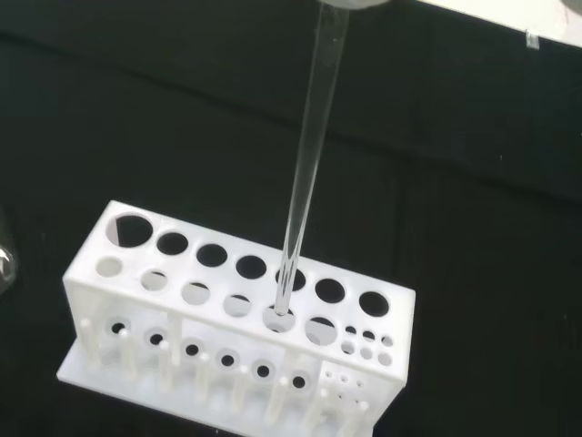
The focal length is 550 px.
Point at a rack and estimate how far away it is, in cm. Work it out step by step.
Pixel: (228, 319)
Endpoints: (64, 283), (404, 386)
Apparent size = √((404 − 64)² + (386 − 283)²) = 355 px
True size ≈ 22.7 cm
Depth = focal length × true size / apparent size = 550 × 22.7 / 355 = 35.2 cm
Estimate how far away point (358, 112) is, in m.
0.65
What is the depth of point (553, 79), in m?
0.77
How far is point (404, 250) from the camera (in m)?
0.53
